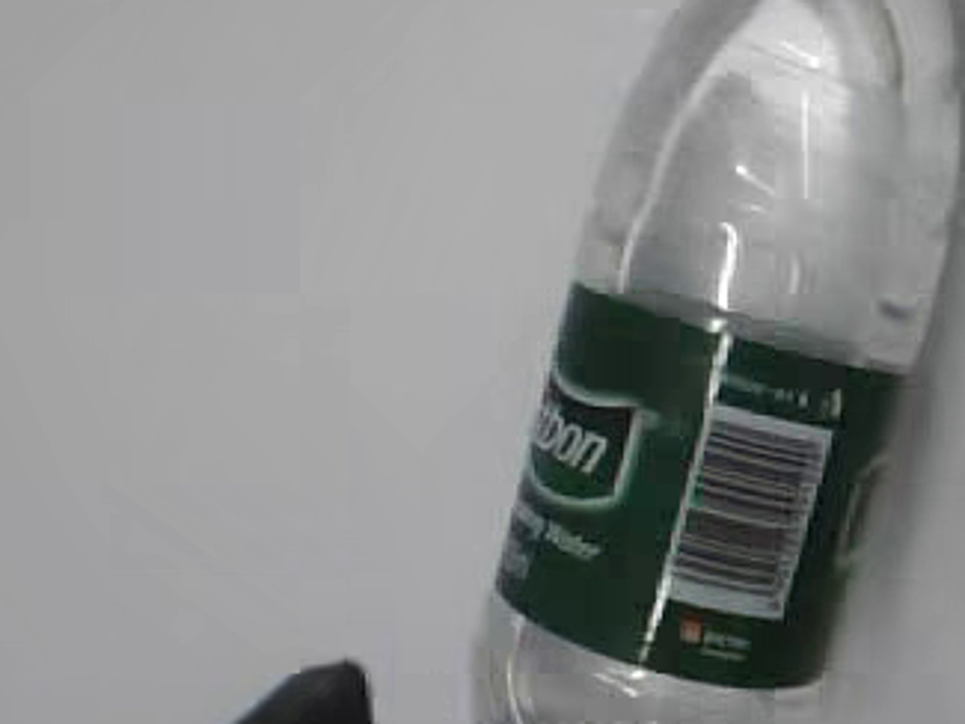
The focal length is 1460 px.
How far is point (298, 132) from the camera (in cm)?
31.0
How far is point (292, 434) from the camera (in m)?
0.311
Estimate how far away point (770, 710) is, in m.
0.240
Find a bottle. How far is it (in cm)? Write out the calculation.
Pixel: (770, 221)
Opposite edges: (586, 230), (922, 329)
Size in the image = √((922 − 586)² + (329 − 230)²) = 350 px
Actual size ≈ 5.9 cm
Distance = focal length × actual size / size in the image = 1460 × 5.9 / 350 = 24.6 cm
